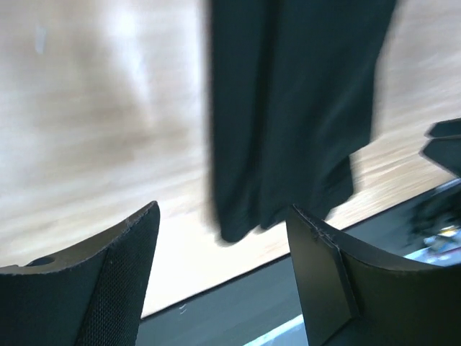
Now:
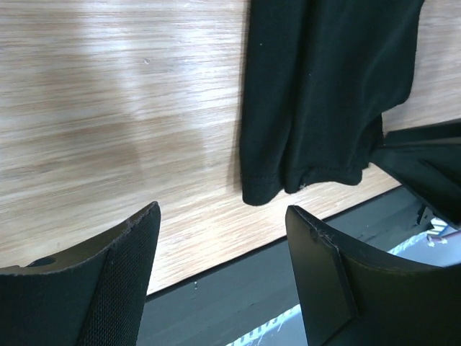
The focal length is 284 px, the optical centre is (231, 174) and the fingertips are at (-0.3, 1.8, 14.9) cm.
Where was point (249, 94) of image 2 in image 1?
[216, 151]
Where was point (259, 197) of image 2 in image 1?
[233, 234]
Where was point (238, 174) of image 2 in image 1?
[213, 216]
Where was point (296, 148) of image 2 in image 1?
[263, 192]
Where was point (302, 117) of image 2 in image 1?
[265, 168]
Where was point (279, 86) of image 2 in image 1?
[242, 142]
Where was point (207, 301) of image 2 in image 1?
[194, 322]
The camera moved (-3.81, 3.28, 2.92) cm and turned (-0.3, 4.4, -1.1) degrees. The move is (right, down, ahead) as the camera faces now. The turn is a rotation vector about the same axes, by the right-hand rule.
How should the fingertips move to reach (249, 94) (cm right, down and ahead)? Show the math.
Match in image 1: (216, 151)
Lens distortion: small
Without the rotation = (216, 151) rotated by (0.3, -4.4, 1.1) degrees = (194, 149)
Parallax in x = 194 − 249 = -55 px
Pixels from centre = 194 − 231 = -37 px
Depth = (focal length × move right − pixels from centre × move ahead) / parallax = (284 × (-3.81) − (-37) × 2.92) / (-55) = (-1082.04 − (-108.04)) / (-55) = -974 / (-55) = 17.7 cm
Right of the camera = (x − centre x) × depth / focal length = (249 − 231) × 17.7 / 284 = 1.1 cm
Down from the camera = (y − centre y) × depth / focal length = (94 − 174) × 17.7 / 284 = -5.0 cm
From the fingertips = (right, down, depth) − fingertips = (1.1, -5.0, 17.7) − (-0.3, 1.8, 14.9) = (1.4, -6.8, 2.8) cm
Between the fingers? no
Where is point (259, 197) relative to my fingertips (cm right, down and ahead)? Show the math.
Match in image 1: (233, 234)
Lens distortion: small
Without the rotation = (233, 234) rotated by (0.3, -4.4, 1.1) degrees = (210, 232)
Parallax in x = 210 − 259 = -49 px
Pixels from centre = 210 − 231 = -21 px
Depth = (focal length × move right − pixels from centre × move ahead) / parallax = (284 × (-3.81) − (-21) × 2.92) / (-49) = (-1082.04 − (-61.32)) / (-49) = -1020.72 / (-49) = 20.8 cm
Right of the camera = (x − centre x) × depth / focal length = (259 − 231) × 20.8 / 284 = 2.1 cm
Down from the camera = (y − centre y) × depth / focal length = (197 − 174) × 20.8 / 284 = 1.7 cm
From the fingertips = (right, down, depth) − fingertips = (2.1, 1.7, 20.8) − (-0.3, 1.8, 14.9) = (2.4, -0.1, 5.9) cm
Between the fingers? no
